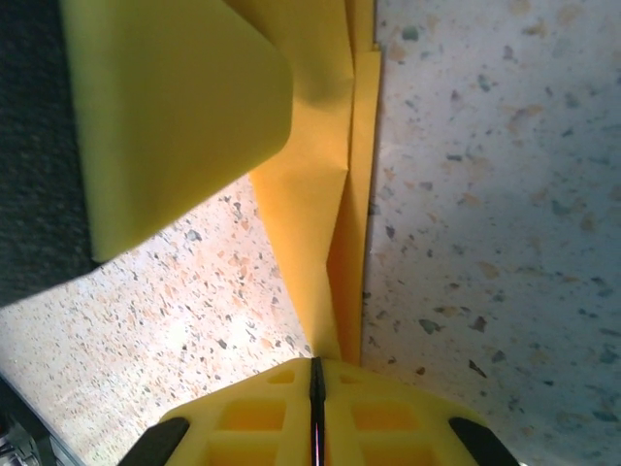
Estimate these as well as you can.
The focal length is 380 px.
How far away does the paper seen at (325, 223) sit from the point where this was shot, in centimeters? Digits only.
8.1
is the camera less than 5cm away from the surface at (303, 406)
no
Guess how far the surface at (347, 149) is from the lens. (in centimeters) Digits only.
7.4
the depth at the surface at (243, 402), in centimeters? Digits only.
6.9
